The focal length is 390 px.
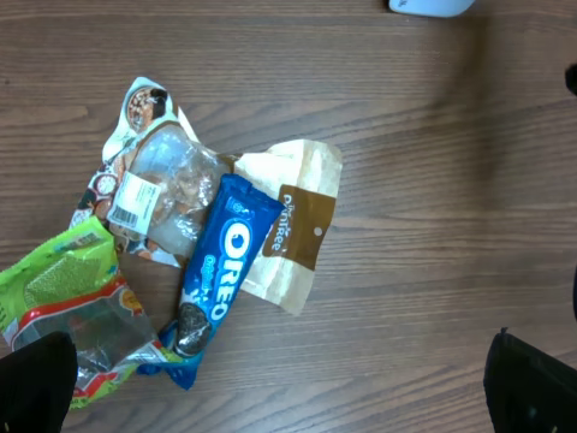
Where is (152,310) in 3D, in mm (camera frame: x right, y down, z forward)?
(-129, 89, 364)

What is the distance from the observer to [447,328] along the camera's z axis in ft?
1.374

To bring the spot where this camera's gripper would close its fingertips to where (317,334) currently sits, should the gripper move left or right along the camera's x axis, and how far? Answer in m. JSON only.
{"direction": "right", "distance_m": 0.033}

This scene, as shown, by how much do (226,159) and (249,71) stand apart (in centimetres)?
11.0

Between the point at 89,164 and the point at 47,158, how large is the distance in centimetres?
3.8

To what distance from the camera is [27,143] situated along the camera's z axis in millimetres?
350

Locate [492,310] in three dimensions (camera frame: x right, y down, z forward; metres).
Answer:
(0.221, 0.103, 0.429)

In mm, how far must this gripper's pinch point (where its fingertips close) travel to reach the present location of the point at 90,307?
275

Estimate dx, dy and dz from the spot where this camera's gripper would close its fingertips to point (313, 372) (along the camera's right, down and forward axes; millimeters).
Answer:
(28, 122, 295)

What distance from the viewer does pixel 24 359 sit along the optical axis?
76mm

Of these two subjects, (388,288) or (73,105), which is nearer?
(73,105)

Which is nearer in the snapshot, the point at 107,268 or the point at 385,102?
the point at 107,268

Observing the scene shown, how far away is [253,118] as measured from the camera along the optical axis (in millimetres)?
392

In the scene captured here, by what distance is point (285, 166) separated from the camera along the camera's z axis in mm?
341

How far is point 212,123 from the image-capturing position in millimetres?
384

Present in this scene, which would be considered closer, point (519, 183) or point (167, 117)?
point (167, 117)

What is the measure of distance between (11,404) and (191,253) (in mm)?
279

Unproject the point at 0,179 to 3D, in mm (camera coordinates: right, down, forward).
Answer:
(-263, -33, 345)

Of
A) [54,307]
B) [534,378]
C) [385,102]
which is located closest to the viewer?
[534,378]

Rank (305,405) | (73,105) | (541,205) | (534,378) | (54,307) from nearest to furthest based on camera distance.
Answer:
(534,378) → (54,307) → (73,105) → (305,405) → (541,205)

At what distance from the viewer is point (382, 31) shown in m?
0.423

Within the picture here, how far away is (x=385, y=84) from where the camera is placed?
0.420 meters

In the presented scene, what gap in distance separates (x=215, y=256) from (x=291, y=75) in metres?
0.206

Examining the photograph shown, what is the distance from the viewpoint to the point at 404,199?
417mm

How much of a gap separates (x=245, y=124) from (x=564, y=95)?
374 millimetres

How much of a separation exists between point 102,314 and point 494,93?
0.462 meters

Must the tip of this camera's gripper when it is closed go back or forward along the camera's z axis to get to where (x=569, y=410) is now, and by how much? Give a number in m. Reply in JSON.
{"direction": "back", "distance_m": 0.030}
